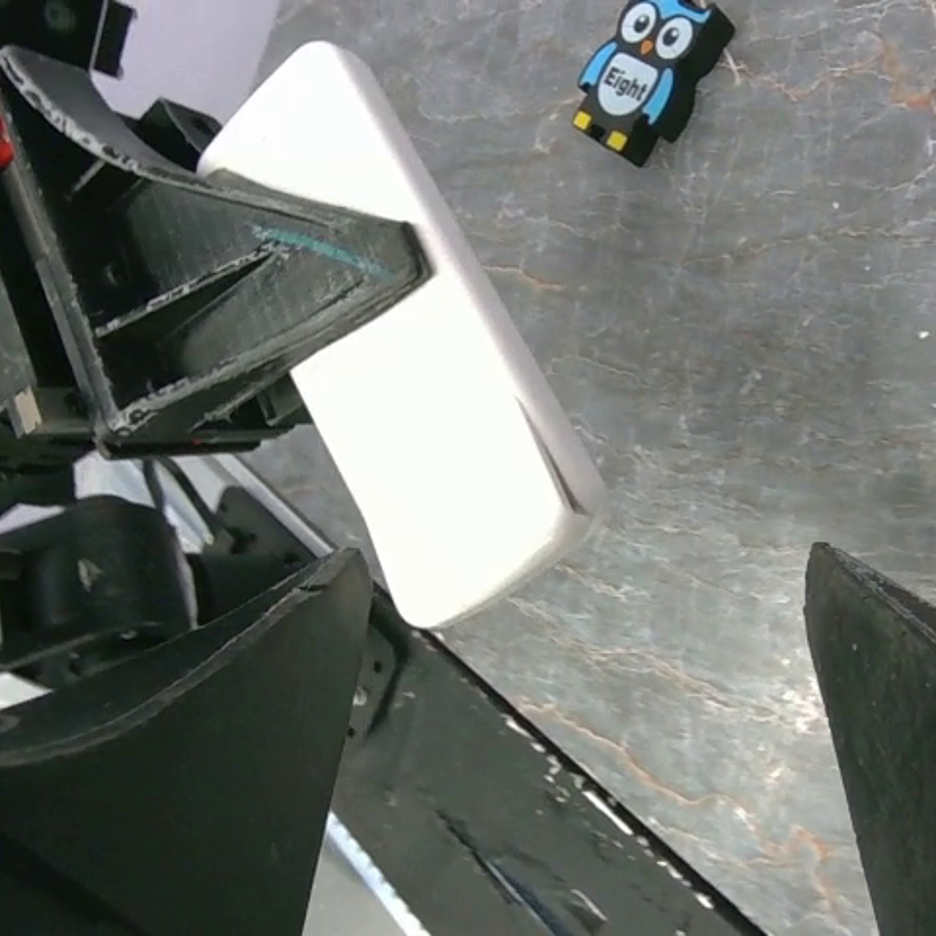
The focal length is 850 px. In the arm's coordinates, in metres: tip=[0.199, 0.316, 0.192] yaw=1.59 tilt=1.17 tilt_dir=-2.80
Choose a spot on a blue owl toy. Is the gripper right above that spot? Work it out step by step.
Blue owl toy: pixel (650, 63)
Where the gripper would land: (902, 592)
Gap right in the picture: about -0.082 m
Gap up in the picture: about 0.225 m
Picture right, in the arm's axes = (cos(yaw), sin(yaw)) = (cos(1.59), sin(1.59)) = (-0.019, 1.000)
Picture up, in the arm's axes = (-sin(yaw), cos(yaw)) = (-1.000, -0.019)
Move = gap right * picture right + gap up * picture up = -0.082 * (-0.019, 1.000) + 0.225 * (-1.000, -0.019) = (-0.223, -0.086) m
Target = tip + move = (0.199, 0.316) + (-0.223, -0.086) = (-0.024, 0.230) m
Length of the move = sqrt((-0.223)^2 + (-0.086)^2) = 0.239 m
Lined up (within 0.02 m)? 0.239 >= 0.02, so no
